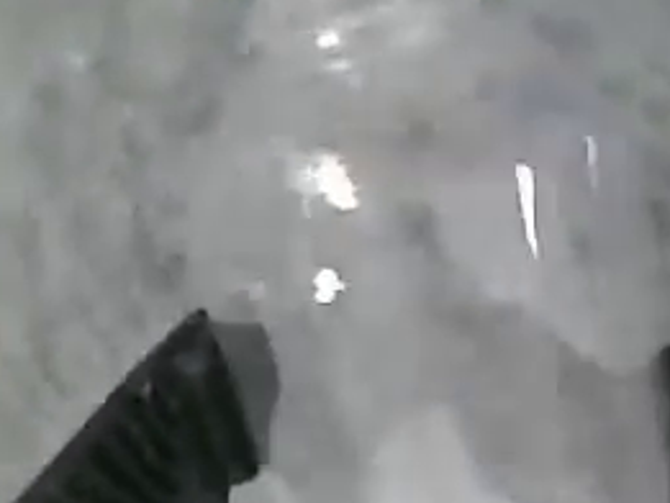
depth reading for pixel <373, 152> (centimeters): 13
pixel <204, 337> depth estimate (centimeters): 14
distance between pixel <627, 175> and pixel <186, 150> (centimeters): 5
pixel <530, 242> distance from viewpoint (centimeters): 13
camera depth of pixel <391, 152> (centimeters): 13
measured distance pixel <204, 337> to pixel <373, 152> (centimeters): 3
